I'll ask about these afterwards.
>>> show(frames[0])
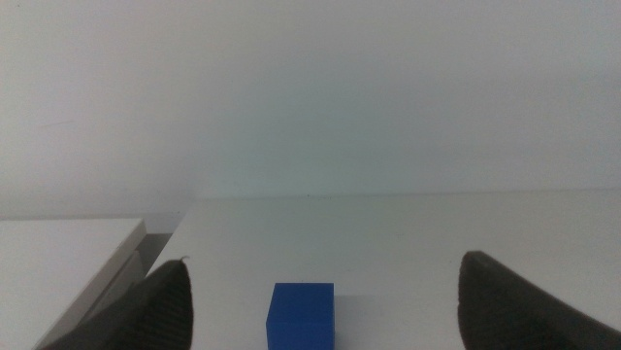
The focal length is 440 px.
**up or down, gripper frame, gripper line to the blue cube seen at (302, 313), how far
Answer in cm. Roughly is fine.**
down 16 cm

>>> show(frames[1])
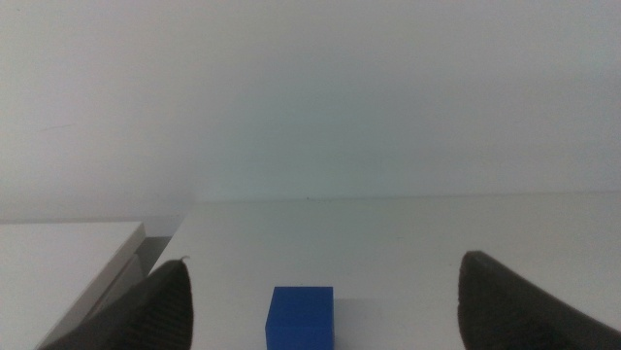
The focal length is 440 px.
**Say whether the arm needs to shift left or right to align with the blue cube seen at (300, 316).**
left

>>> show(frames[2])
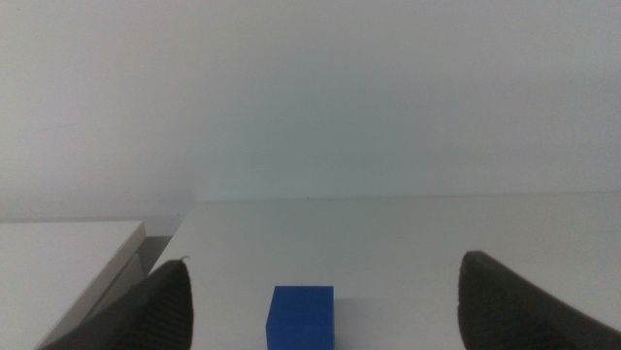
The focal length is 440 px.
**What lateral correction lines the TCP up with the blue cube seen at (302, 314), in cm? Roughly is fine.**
left 1 cm

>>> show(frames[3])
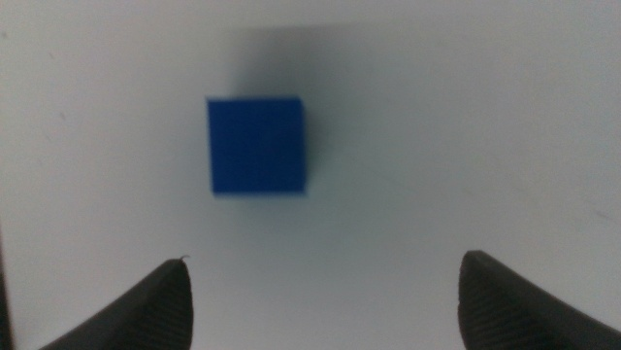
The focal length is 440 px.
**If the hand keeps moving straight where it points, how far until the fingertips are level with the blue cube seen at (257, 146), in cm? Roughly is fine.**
12 cm

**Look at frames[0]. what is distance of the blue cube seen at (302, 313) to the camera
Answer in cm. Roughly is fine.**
35 cm

